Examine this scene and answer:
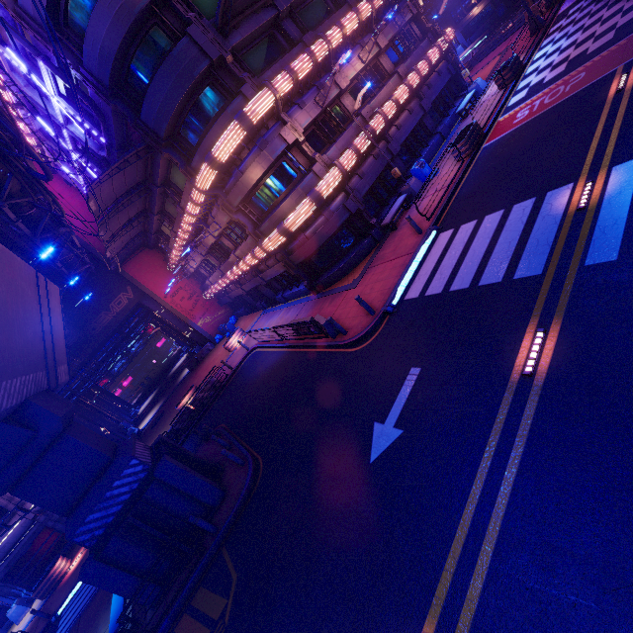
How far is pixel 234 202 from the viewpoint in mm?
17422

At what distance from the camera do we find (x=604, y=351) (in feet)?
19.0

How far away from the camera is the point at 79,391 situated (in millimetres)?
35281

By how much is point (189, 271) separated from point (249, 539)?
2828cm

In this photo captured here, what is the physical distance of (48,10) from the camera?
13578 mm

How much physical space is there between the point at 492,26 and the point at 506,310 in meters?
52.5

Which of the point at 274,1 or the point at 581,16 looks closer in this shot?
the point at 274,1

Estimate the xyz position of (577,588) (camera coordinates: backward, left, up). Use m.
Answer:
(-4.16, -3.43, -3.58)

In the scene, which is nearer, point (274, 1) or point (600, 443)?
point (600, 443)

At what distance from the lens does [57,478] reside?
10516 millimetres

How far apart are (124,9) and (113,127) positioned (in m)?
6.16

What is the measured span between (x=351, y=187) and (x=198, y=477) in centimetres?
1577

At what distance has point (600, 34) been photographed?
1502 cm

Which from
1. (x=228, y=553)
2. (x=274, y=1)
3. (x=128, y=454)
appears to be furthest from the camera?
(x=274, y=1)

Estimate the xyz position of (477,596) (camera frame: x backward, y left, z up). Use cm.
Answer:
(-485, -246, -430)

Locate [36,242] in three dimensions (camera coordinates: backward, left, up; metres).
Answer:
(-18.44, 16.33, 4.29)

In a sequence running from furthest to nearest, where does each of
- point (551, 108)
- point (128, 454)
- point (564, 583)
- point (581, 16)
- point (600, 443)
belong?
point (581, 16)
point (551, 108)
point (128, 454)
point (600, 443)
point (564, 583)

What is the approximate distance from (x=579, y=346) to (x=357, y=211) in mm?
13557

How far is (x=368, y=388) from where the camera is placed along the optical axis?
405 inches

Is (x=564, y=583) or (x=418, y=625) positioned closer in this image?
(x=564, y=583)

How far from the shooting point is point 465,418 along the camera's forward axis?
6.99m

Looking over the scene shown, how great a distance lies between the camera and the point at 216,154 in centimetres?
1515

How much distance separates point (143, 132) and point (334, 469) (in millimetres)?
18136
